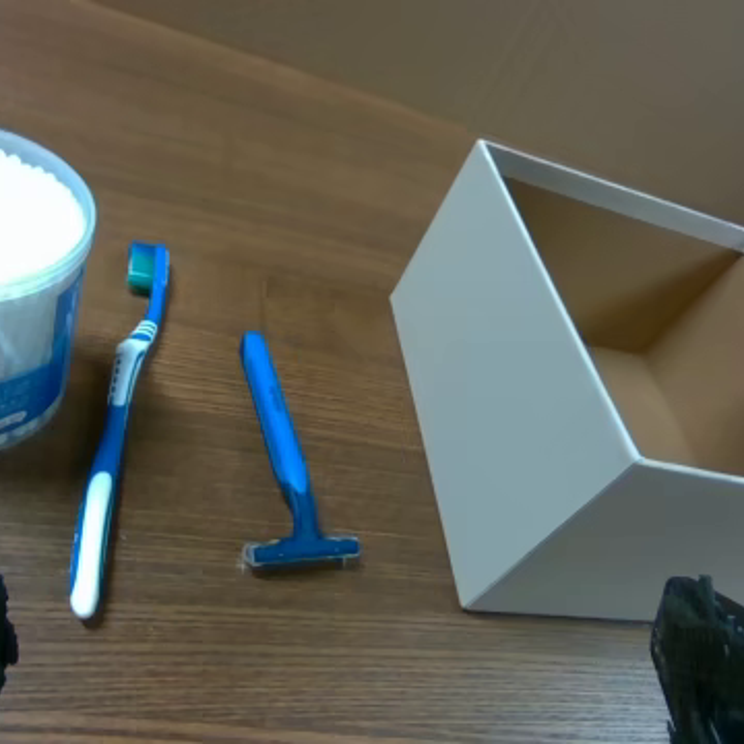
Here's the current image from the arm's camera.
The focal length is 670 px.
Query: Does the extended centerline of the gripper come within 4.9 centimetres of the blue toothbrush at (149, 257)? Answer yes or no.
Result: no
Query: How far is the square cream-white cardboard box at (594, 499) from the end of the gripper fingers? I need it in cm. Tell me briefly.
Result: roughly 13.3 centimetres
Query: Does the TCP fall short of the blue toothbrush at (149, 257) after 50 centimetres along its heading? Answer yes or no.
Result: no
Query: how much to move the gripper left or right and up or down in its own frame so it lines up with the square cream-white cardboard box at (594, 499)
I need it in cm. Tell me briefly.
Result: It's 7.8 centimetres right and 5.2 centimetres down.
